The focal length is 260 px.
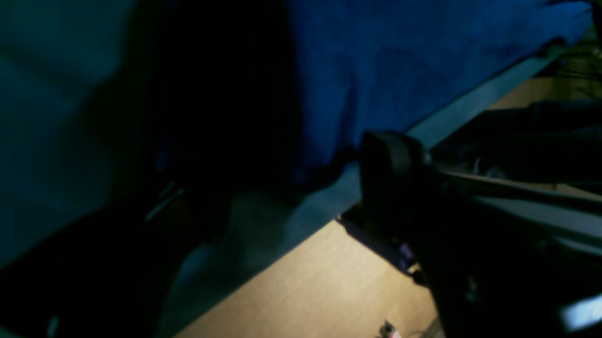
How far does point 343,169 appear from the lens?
143mm

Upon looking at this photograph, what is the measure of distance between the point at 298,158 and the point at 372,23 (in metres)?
0.080

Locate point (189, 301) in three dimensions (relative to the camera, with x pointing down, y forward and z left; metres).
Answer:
(0.062, 0.121, 0.055)

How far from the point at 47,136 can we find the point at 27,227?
0.034 meters

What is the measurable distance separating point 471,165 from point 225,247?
107.7 cm

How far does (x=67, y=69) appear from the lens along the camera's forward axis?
0.284 feet

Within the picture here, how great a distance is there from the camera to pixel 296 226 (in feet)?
0.458

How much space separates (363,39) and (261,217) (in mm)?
106

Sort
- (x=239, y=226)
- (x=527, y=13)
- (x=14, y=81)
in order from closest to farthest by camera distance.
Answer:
(x=14, y=81) < (x=239, y=226) < (x=527, y=13)

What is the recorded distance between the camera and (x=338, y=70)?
13.2 centimetres

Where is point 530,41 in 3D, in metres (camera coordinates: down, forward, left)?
(-0.105, 0.203, -0.181)

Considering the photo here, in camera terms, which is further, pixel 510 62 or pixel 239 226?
pixel 510 62

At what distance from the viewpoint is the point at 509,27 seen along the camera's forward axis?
0.185 metres

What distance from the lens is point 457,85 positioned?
0.174 meters

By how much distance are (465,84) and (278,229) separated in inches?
6.38

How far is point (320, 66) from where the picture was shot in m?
0.127

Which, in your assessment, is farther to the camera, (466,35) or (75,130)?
(466,35)

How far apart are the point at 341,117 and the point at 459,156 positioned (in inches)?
41.39

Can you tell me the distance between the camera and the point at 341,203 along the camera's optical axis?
5.95 inches

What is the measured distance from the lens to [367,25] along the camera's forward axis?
13.1cm

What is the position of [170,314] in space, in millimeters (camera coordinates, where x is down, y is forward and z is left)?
(66, 118, 62)

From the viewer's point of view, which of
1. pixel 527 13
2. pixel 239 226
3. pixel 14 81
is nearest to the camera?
pixel 14 81

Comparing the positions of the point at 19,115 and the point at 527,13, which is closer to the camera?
the point at 19,115
